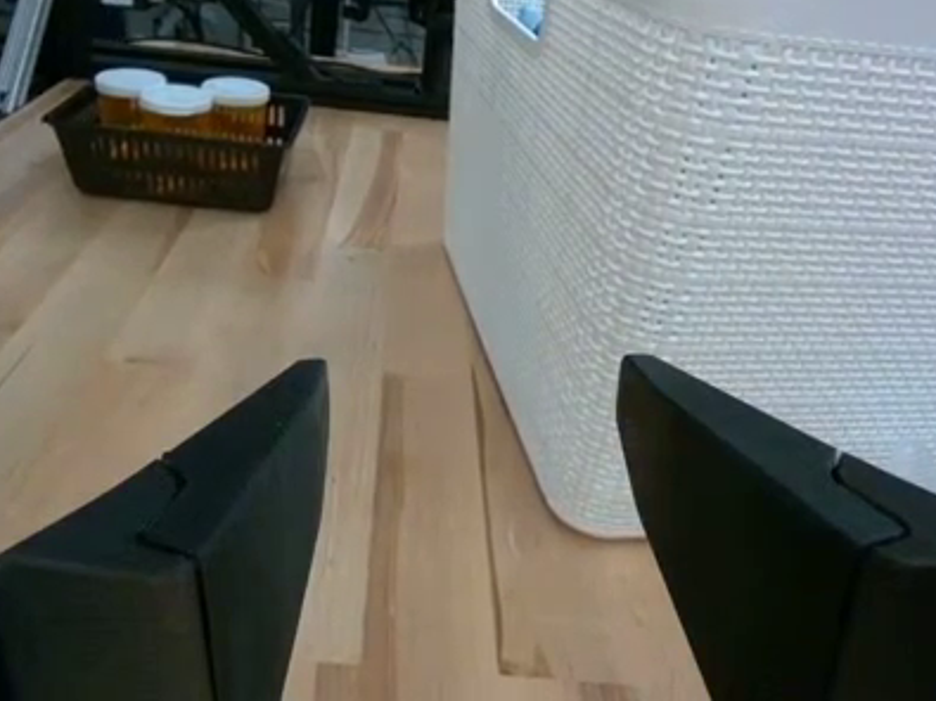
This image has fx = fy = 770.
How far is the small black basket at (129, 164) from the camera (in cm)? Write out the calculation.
Physical size ≈ 14.0 cm
Opposite edges: (59, 145), (284, 153)
Size in pixels = √((284 − 59)² + (153 − 145)²) = 225 px
Distance from the camera = focal length × physical size ÷ size in pixels = 770 × 14.0 ÷ 225 = 47.9 cm
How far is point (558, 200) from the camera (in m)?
0.27
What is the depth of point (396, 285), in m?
0.46
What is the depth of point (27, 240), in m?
0.45
